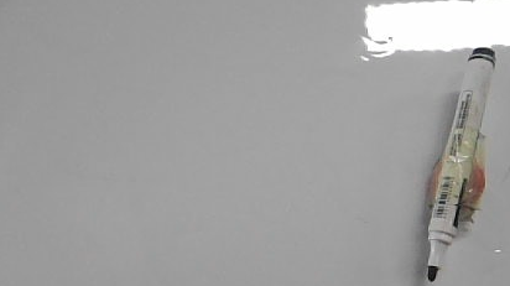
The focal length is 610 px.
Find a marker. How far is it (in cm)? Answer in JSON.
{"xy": [458, 176], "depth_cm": 32.9}
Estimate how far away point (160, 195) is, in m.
0.356
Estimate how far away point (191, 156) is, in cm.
36.3
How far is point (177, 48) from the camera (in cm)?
38.5
